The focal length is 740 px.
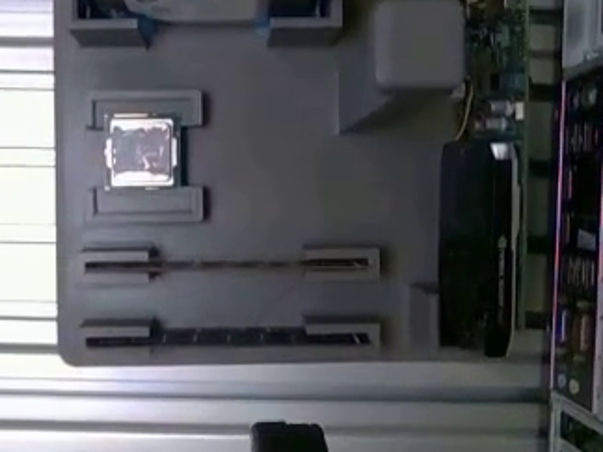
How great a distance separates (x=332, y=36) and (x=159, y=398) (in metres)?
0.202

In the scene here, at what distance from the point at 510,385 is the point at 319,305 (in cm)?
11.0

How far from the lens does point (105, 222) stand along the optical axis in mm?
359

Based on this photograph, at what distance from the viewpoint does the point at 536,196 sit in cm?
39.4

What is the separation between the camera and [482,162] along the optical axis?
31.4 centimetres

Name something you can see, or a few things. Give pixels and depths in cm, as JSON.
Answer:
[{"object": "ram", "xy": [229, 333], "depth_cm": 37.1}, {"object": "grey holder", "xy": [254, 173], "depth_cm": 36.9}]

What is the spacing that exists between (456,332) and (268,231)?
10.2 cm

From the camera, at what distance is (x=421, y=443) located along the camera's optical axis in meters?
0.389

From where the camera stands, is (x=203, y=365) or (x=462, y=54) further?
(x=203, y=365)

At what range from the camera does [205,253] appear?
1.207ft

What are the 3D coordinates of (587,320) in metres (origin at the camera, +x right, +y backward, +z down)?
(0.130, -0.348, 0.043)

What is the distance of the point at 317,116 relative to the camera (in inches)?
14.64

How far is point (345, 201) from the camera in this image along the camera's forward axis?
37.4 cm

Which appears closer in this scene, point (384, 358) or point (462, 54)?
point (462, 54)

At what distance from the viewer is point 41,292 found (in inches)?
14.47

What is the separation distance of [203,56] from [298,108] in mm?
54

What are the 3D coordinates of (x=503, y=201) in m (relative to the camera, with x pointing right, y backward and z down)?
(0.082, -0.308, -0.010)

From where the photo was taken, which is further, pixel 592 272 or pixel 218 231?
pixel 218 231
